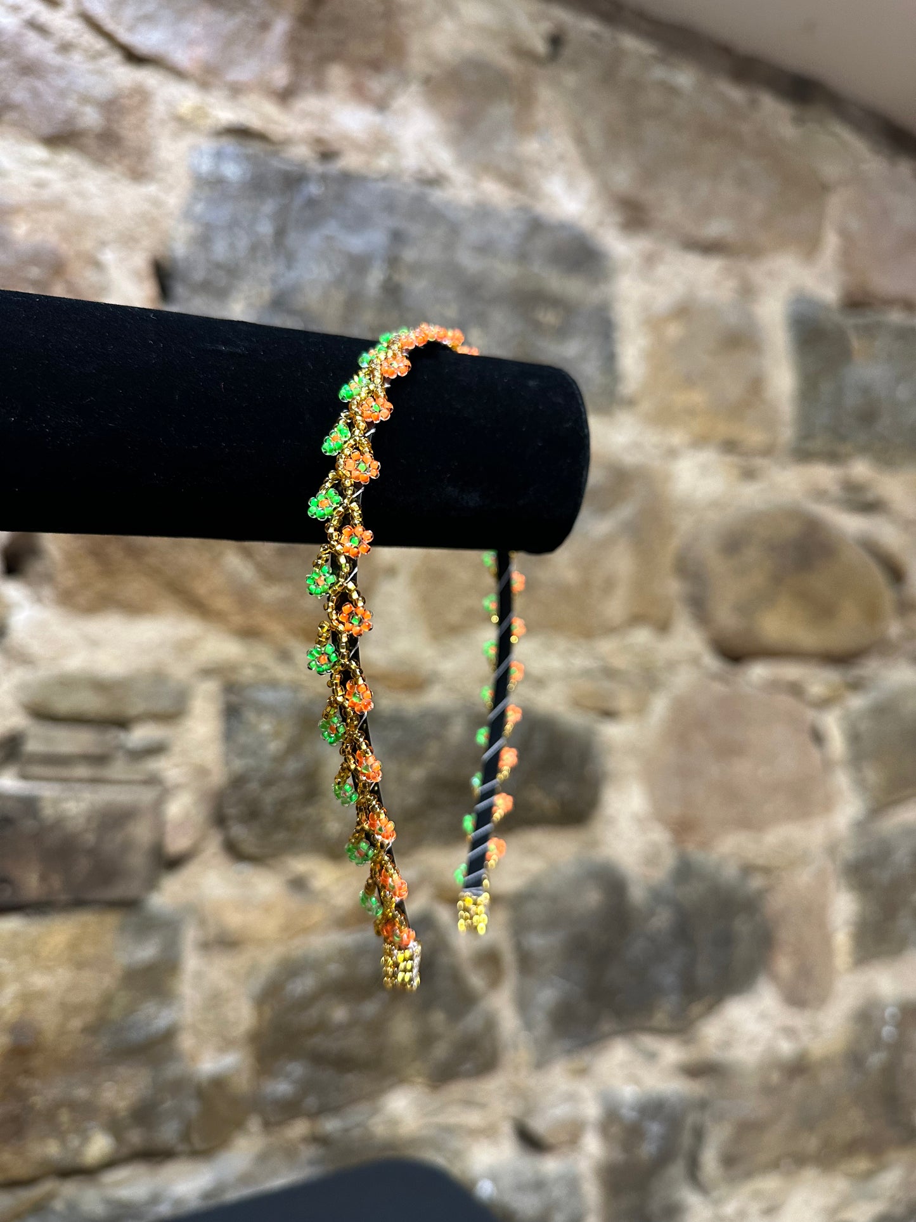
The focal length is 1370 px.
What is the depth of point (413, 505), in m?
0.59
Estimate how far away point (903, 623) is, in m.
1.13
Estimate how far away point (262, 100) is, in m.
0.85
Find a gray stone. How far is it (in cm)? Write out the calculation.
Location: (390, 262)
Edges: (184, 217), (610, 309)
Size in the image = sqrt((610 - 184)**2 + (309 - 217)**2) = 436 px
Real size ~ 28.4 cm
Depth = focal length * real size / size in the image = 1370 * 28.4 / 436 = 89.2 cm
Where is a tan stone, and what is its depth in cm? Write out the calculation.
Location: (188, 579)
Edges: (51, 562), (313, 602)
Size in the image = sqrt((313 - 51)**2 + (602 - 562)**2) = 265 px
Real size ~ 16.2 cm
Depth = focal length * real size / size in the image = 1370 * 16.2 / 265 = 83.8 cm
